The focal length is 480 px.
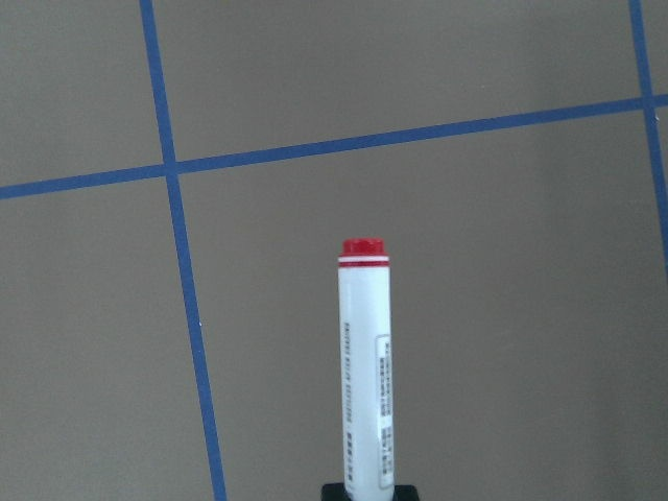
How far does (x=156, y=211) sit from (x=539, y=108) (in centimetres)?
32.9

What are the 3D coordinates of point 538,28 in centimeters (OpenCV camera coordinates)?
(17.1, -18.7, 40.4)

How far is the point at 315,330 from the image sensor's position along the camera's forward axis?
15.86 inches

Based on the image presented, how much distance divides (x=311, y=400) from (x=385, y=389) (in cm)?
28.0

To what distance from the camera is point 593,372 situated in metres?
0.41

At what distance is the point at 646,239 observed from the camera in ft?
1.34

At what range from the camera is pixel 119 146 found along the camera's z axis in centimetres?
39.5

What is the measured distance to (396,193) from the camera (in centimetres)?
40.3

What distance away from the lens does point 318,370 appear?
15.88 inches

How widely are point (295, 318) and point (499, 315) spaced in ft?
0.56

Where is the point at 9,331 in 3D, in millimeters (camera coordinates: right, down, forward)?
(-265, 64, 394)

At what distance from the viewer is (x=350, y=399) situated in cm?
14.0

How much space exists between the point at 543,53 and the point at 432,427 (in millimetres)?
327

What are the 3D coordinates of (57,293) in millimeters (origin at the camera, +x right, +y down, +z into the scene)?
(-225, 34, 395)

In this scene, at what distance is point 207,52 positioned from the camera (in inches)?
15.57

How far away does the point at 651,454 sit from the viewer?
0.41 meters

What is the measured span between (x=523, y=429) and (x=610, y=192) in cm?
21.3
